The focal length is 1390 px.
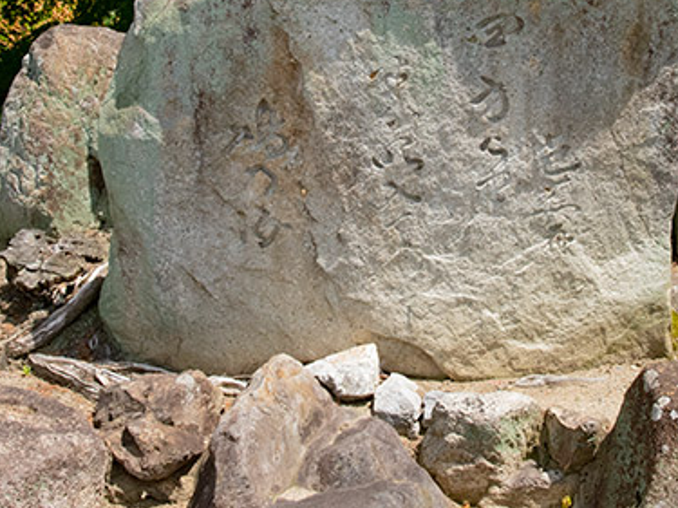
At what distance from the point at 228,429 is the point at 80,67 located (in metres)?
3.11

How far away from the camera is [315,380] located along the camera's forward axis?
621 centimetres

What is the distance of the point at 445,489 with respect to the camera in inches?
236

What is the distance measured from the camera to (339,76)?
240 inches

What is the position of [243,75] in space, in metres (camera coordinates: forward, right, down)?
(6.16, -0.43, -0.80)

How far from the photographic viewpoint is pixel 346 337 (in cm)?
648

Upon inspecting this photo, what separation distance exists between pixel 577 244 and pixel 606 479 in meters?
1.28

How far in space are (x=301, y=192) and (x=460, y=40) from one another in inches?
39.2

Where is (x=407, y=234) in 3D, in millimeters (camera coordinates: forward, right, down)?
(6288, 312, -91)

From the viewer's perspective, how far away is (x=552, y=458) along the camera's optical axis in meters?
5.92

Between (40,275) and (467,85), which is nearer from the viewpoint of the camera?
(467,85)

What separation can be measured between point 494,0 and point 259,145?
124cm

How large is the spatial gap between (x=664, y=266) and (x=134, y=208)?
8.15 ft

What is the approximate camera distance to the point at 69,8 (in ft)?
34.5

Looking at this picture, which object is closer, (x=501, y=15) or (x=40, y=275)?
(x=501, y=15)

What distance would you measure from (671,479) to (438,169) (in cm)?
181

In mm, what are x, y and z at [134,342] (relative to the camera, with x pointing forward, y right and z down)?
(6769, -975, 419)

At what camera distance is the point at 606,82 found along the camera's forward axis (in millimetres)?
6148

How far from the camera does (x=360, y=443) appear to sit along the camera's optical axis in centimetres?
581

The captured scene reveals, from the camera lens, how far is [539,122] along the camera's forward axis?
6183mm
